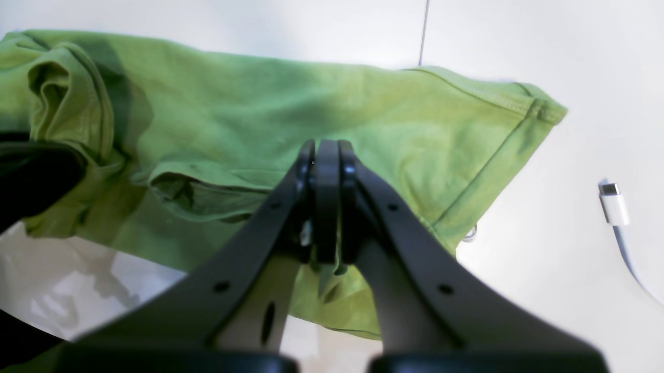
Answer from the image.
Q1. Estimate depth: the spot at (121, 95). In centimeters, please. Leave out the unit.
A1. 19.0

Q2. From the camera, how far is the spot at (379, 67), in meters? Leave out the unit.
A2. 0.175

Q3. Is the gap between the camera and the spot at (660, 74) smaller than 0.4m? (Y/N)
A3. Y

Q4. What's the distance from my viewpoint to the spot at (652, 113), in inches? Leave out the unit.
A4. 6.6

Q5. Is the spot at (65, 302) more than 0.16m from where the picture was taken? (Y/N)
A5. Y

